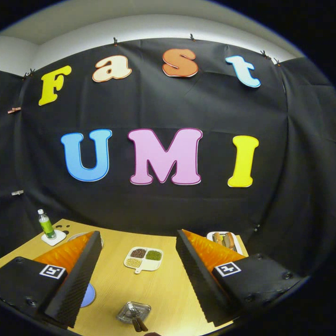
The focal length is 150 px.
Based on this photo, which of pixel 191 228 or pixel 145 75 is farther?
pixel 191 228

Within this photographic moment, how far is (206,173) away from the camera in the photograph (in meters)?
0.766

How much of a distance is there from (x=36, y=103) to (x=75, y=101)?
1.335ft

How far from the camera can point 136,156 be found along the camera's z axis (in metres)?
0.751

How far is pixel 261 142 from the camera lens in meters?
0.738

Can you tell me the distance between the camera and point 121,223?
82.2 cm

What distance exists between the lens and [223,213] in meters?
0.807

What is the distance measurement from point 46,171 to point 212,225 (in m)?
1.118

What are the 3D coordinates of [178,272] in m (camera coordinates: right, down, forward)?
(0.065, 0.475, 0.476)

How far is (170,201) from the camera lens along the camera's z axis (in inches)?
31.17

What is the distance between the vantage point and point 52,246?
1.736 ft

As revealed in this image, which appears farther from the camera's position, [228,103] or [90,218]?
[90,218]

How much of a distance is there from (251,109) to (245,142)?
0.227 metres

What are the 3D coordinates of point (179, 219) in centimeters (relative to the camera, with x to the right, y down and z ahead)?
(7.5, 32.7, 81.0)

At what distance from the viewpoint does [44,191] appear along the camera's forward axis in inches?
31.75

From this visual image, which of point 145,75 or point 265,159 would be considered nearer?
point 145,75

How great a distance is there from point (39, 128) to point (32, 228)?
36.64 inches

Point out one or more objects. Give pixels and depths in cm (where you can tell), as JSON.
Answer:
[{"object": "light wooden table", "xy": [112, 280], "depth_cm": 40.8}, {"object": "small silvery wire cutlery holder", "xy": [133, 311]}, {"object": "round blue plate", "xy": [88, 295]}]
